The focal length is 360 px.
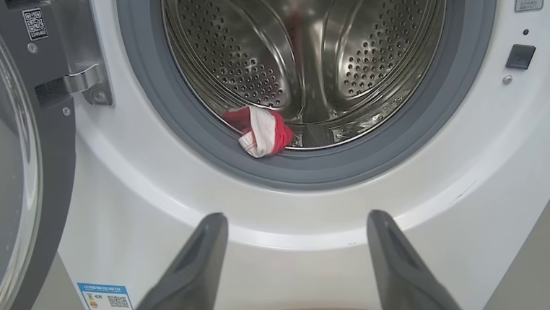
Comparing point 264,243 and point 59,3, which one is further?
point 264,243

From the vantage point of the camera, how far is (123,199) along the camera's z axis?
1.321 feet

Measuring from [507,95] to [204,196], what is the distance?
1.111 ft

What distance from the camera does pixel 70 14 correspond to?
0.960ft

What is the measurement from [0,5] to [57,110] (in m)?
0.087

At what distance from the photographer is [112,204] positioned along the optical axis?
0.408m

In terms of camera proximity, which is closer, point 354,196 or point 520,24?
point 520,24

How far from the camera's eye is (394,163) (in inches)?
15.19

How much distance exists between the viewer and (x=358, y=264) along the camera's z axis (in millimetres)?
452

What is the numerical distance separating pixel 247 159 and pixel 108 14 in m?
0.194

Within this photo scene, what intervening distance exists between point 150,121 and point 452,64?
0.981ft

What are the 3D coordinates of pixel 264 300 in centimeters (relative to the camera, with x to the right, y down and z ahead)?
(-1.6, 20.8, 50.3)

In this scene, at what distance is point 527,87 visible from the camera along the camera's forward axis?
0.328 m

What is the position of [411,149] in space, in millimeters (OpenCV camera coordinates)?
(145, -5, 375)

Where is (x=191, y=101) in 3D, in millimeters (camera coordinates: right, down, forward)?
(-87, -55, 377)

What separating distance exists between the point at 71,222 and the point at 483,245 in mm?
501

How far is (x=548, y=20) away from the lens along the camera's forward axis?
0.969 feet

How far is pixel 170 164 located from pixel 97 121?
8.4cm

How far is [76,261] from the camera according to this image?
0.470m

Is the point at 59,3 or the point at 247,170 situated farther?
the point at 247,170

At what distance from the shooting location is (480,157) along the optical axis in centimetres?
36.8
